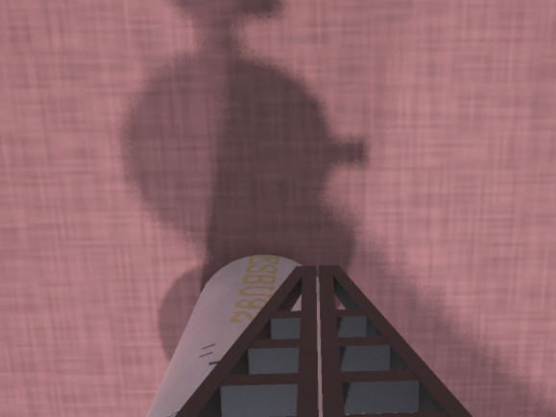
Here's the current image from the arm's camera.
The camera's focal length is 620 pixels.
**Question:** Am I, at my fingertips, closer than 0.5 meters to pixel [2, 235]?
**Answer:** yes

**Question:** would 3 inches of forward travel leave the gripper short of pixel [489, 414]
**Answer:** yes

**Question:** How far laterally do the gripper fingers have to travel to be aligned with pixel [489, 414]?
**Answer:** right 8.8 centimeters

